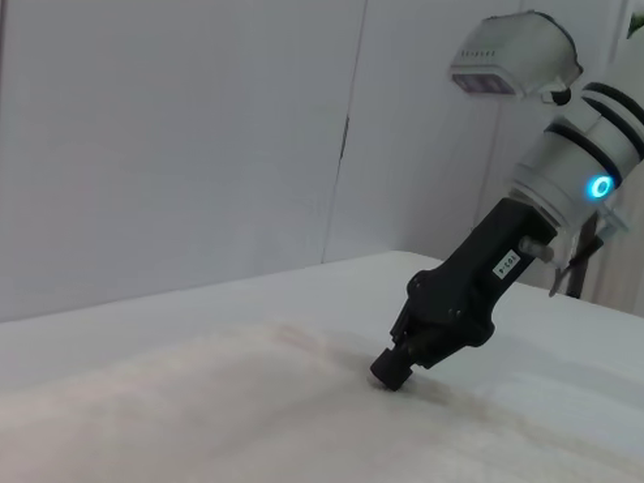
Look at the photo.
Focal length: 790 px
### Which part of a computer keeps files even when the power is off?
The storage drive

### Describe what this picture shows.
A robot arm with a black gripper reaches down to a pale surface in front of a plain light grey wall.

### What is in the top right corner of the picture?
It is part of a light grey robot arm with dark bands around its joints.

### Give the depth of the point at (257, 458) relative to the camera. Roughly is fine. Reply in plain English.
Estimated at 0.40 metres.

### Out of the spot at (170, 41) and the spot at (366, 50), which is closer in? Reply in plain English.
I'd say the spot at (170, 41).

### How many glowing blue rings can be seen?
Just one

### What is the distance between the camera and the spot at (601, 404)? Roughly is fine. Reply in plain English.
The depth is 0.56 metres.

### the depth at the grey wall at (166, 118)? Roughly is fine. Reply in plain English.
Around 0.61 metres.

